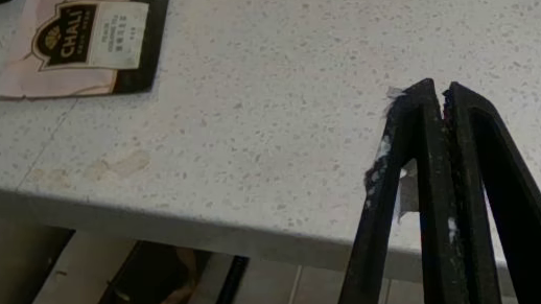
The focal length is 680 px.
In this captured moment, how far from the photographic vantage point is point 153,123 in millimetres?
395

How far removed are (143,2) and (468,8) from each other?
0.20 m

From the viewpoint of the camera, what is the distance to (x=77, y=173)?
1.258ft

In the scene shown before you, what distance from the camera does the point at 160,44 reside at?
42.5 cm

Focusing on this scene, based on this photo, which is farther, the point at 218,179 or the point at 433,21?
the point at 433,21

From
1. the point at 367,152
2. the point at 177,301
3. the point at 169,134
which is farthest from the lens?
the point at 177,301

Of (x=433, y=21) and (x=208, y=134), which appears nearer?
(x=208, y=134)

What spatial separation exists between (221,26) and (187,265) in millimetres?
765

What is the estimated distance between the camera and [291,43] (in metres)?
0.42

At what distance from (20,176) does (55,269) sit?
674 millimetres

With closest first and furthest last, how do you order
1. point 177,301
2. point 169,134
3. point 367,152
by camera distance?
point 367,152, point 169,134, point 177,301

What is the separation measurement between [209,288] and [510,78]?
962 millimetres

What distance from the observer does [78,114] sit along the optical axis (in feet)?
1.33

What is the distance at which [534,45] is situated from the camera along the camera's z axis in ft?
1.28

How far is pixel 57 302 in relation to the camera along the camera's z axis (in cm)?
99.4

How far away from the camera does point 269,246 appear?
36.0 centimetres

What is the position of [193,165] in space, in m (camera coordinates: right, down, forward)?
(-0.038, 0.007, 0.374)

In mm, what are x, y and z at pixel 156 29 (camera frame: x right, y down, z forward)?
(-67, -75, 432)

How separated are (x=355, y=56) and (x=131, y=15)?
0.14 m

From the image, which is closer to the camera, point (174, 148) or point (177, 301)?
point (174, 148)

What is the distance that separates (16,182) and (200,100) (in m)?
0.10

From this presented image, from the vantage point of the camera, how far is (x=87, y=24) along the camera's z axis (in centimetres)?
43.2

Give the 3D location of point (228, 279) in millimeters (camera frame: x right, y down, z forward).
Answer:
(-68, 226, 1251)
